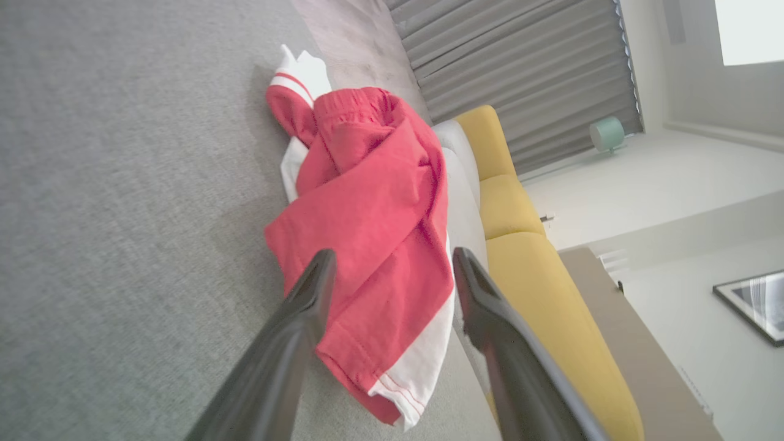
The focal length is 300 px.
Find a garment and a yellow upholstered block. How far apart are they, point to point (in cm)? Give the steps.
Garment: at (369, 209), depth ≈ 16.2 cm
Yellow upholstered block: at (529, 274), depth ≈ 127.9 cm
Difference in the image plane ≈ 63.1 cm
Depth difference = 127.9 − 16.2 = 111.7 cm
Distance = √(difference in the image plane² + depth difference²) = √(63.1² + 111.7²) = 128.3 cm
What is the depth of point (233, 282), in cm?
15.5
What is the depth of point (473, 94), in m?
3.31
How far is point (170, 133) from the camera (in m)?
0.15
